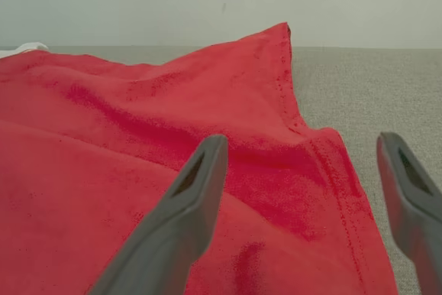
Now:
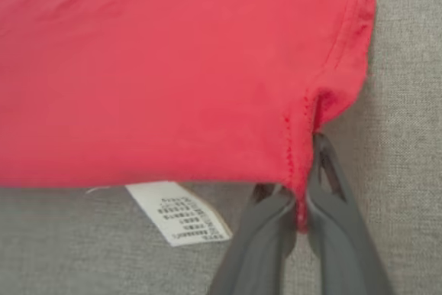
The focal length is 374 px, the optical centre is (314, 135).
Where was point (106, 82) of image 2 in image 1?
[32, 219]
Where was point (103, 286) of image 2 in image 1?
out of view
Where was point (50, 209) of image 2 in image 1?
out of view
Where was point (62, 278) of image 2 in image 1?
out of view
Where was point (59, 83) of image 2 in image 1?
out of view
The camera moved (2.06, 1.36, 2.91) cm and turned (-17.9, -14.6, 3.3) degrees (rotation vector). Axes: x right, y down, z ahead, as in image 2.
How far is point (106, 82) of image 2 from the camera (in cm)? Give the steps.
Match in image 1: (32, 219)
Lens distortion: too large to triangulate
Depth by eye ~ 21.0 cm
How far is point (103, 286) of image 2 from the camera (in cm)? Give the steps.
Match in image 1: out of view, so can't triangulate
Depth by eye ~ 15.3 cm
